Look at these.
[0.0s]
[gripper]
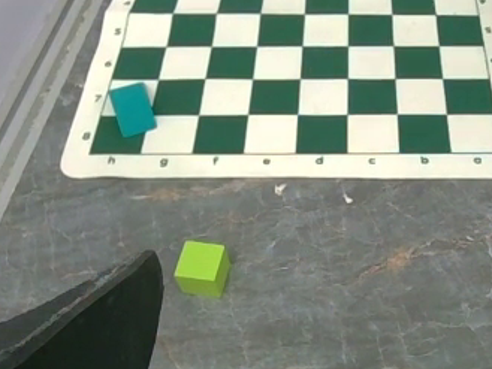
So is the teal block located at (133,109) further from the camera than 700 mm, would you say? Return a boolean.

False

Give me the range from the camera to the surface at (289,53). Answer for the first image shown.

525 mm

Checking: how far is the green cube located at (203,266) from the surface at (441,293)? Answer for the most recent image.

146 mm

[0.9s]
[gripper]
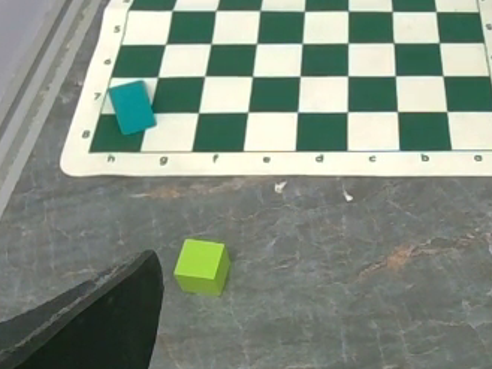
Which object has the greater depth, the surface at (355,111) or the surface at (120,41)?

The surface at (120,41)

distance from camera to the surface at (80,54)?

555 mm

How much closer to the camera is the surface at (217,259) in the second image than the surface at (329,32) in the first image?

138 mm

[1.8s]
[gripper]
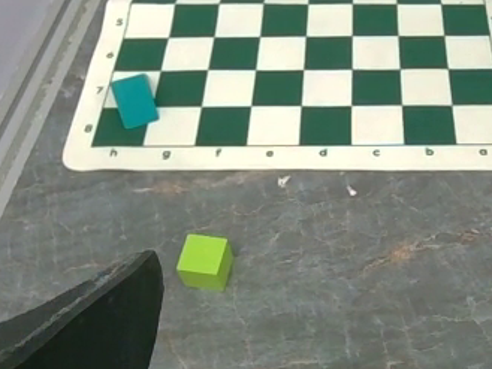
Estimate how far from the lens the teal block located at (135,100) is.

482 mm

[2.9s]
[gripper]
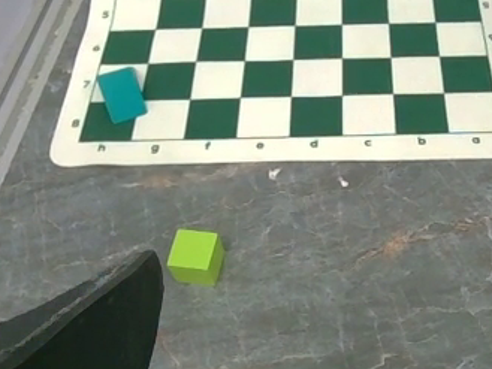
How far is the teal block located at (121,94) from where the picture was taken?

477 mm

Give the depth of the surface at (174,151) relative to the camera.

462 mm

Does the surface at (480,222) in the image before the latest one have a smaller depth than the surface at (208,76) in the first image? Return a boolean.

True

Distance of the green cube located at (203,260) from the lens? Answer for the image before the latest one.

392 mm

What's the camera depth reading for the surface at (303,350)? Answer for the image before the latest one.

375 mm

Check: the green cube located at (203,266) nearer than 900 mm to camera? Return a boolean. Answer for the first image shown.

True

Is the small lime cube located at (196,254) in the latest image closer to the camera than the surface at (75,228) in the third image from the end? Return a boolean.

True

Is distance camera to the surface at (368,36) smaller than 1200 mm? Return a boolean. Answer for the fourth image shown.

True

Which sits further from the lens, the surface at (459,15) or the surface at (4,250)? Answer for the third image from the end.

The surface at (459,15)

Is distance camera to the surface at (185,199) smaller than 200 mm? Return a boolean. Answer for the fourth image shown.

False

